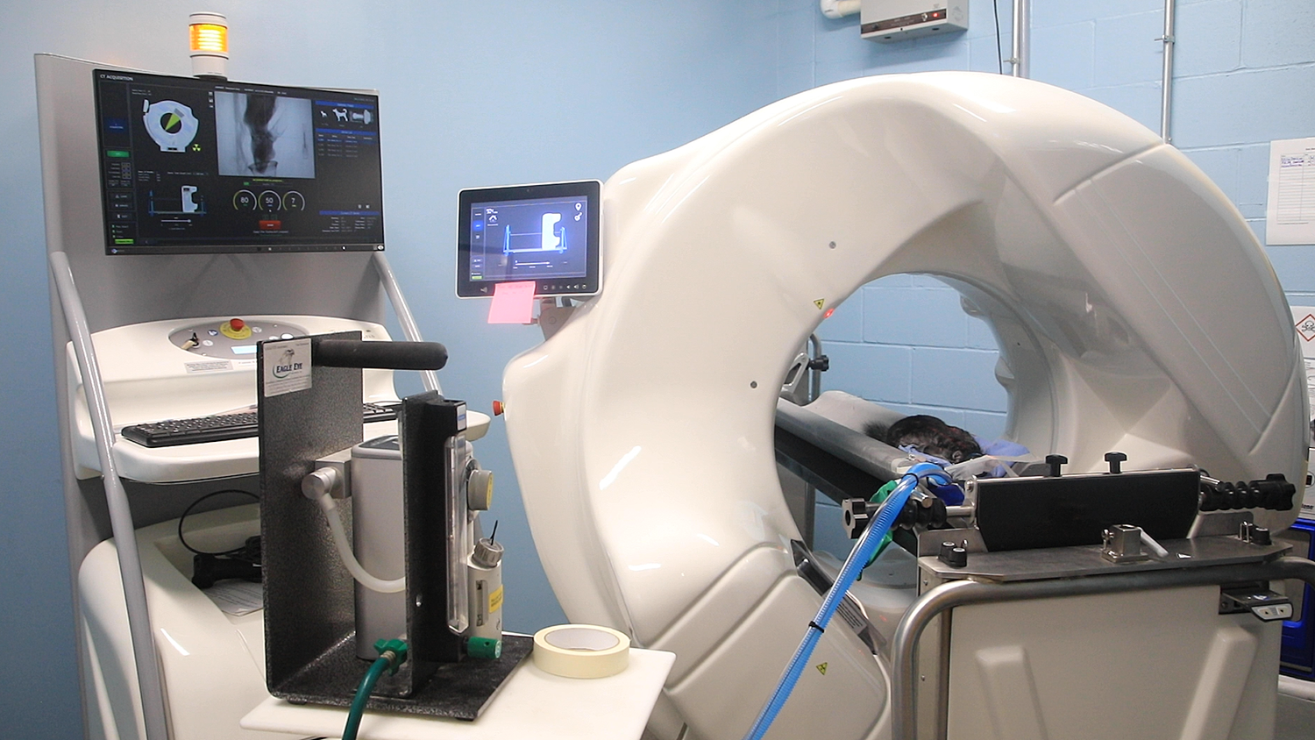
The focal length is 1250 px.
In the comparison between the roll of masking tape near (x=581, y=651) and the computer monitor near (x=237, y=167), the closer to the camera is the roll of masking tape.
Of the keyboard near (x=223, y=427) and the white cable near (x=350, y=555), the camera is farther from the keyboard.
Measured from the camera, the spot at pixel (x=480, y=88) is 10.0 ft away.
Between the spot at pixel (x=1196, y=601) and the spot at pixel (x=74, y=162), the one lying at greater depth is the spot at pixel (x=74, y=162).
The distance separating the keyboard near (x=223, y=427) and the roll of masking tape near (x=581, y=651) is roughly 2.9 ft.
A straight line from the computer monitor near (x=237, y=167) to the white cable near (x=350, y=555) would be 3.8 ft long.
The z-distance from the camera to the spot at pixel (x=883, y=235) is 5.8 ft.
